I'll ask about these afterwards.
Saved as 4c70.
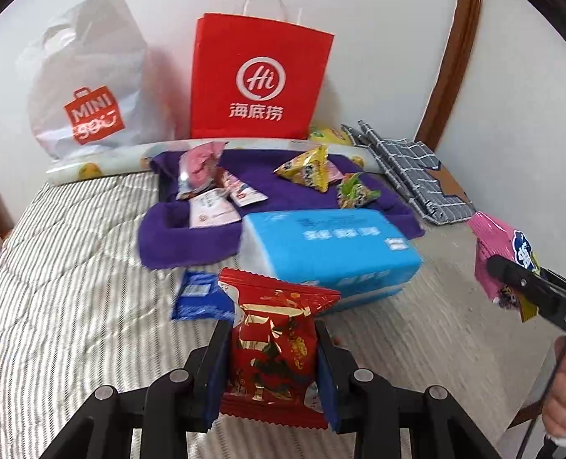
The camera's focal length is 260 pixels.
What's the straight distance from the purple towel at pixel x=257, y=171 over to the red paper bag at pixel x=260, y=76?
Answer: 7 inches.
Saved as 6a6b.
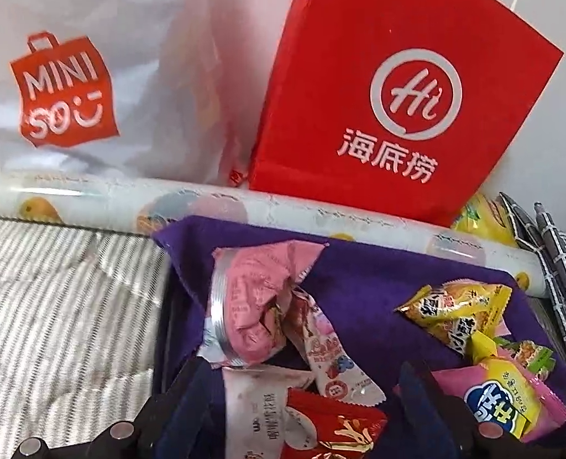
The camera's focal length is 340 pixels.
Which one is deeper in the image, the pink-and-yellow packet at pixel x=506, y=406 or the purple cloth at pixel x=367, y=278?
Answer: The purple cloth.
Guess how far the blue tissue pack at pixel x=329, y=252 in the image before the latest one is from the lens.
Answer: 8 inches.
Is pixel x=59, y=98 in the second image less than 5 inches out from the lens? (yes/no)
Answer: No.
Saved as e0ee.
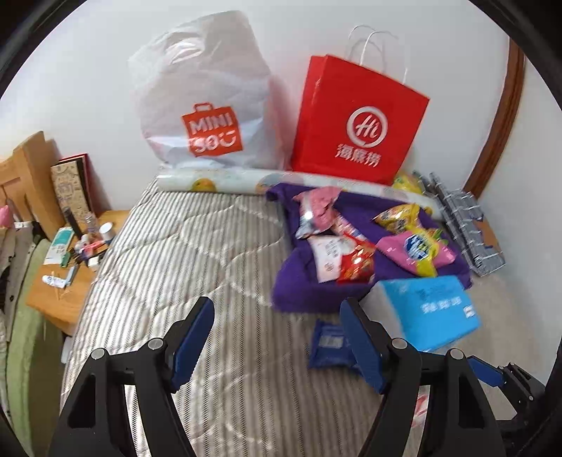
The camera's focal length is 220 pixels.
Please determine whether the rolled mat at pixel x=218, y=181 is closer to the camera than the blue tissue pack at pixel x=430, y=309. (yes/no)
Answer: No.
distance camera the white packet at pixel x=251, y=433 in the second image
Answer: 6 inches.
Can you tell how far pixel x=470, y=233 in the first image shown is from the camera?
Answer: 18 inches.
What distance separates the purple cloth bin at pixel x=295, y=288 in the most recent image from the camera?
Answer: 8 inches.
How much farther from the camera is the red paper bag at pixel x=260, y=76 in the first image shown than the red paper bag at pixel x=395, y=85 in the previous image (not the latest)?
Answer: 5 inches.
